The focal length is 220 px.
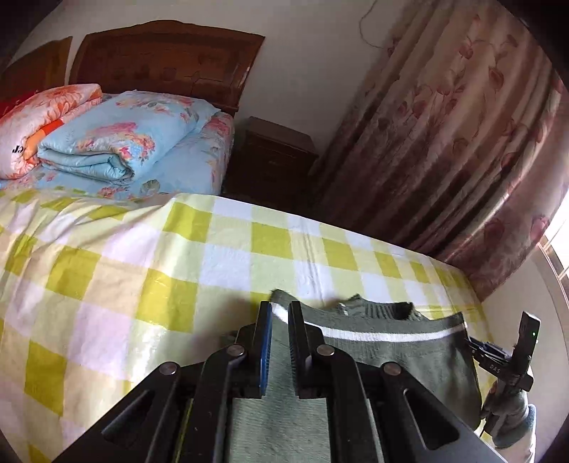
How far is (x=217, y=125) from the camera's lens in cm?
98.5

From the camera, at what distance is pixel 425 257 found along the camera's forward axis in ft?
1.491

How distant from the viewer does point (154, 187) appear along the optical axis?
53.7 cm

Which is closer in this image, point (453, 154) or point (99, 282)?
point (99, 282)

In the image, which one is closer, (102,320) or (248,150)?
(102,320)

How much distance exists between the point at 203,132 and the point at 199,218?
839 mm

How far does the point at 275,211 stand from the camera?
0.332m

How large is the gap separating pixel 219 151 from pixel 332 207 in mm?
757

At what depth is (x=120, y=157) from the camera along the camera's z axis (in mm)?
428

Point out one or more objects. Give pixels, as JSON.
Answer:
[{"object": "folded orange floral quilt", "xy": [39, 121]}]

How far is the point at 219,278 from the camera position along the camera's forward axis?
0.733 feet

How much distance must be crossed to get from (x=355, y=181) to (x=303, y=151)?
35.7 cm

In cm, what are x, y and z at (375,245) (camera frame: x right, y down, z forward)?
(17.8, -0.6, 38.4)

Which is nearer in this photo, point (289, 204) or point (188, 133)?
point (188, 133)

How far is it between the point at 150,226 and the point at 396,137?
1054 mm

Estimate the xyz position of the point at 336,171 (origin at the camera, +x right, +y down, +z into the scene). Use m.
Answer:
(0.365, -0.498, 1.309)

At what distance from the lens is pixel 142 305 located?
162mm

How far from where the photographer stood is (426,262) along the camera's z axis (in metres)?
0.441
